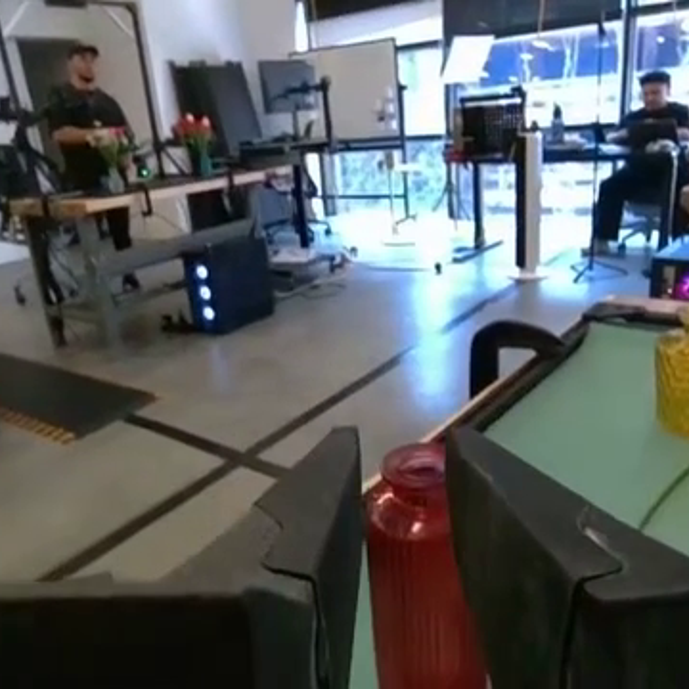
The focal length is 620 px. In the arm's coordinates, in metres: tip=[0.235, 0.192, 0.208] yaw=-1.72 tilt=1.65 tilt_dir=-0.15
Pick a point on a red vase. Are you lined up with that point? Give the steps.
Red vase: at (425, 642)
Going straight down, the gripper lands: below the image
Offset right in the image ~ 0.011 m
Offset up in the image ~ 0.115 m
Image right, in the arm's axes = (cos(yaw), sin(yaw)) = (cos(-1.72), sin(-1.72)) = (-0.149, -0.989)
Image up, in the arm's axes = (-sin(yaw), cos(yaw)) = (0.989, -0.149)
Move = offset right * image right + offset up * image up = 0.011 * (-0.149, -0.989) + 0.115 * (0.989, -0.149) = (0.112, -0.028) m
New position = tip + move = (0.235, 0.192) + (0.112, -0.028) = (0.347, 0.164) m
Distance to move = sqrt(0.112**2 + (-0.028)**2) = 0.115 m
Lined up (within 0.02 m)? 0.115 >= 0.02, so no
